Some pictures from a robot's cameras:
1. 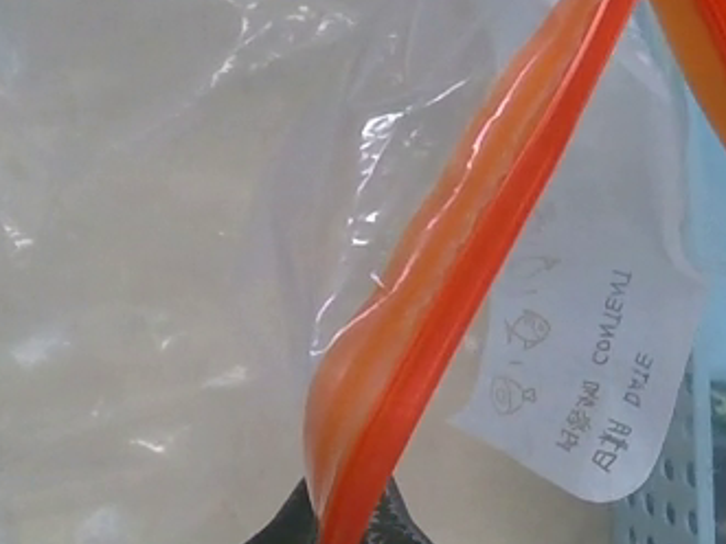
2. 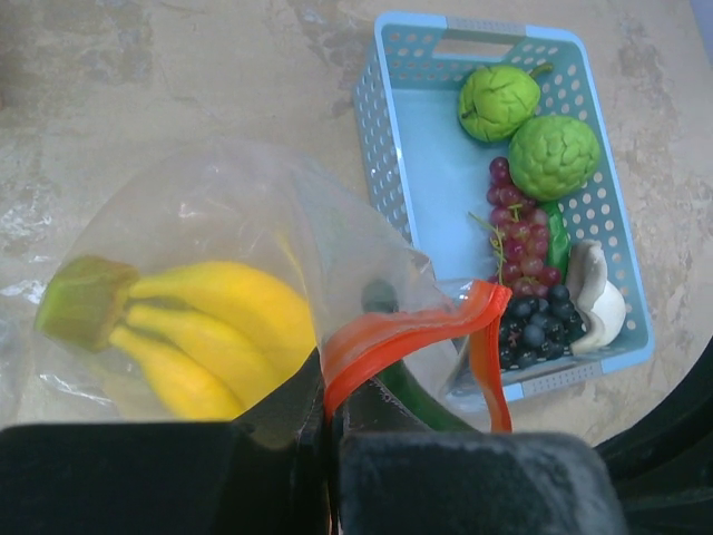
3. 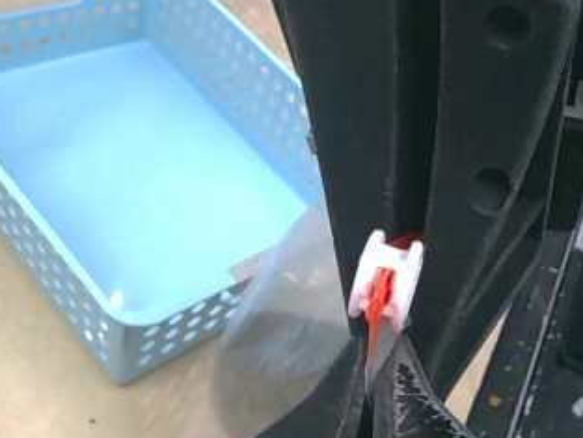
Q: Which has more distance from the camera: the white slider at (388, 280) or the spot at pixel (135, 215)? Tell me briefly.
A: The spot at pixel (135, 215), by depth.
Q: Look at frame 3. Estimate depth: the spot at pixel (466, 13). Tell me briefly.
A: It's roughly 11.1 centimeters from the lens.
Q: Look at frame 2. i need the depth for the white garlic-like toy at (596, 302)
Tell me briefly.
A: Maybe 35.9 centimeters.
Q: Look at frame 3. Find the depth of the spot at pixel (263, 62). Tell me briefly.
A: Approximately 53.8 centimeters.
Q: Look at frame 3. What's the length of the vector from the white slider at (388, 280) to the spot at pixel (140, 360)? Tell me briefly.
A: roughly 29.0 centimeters
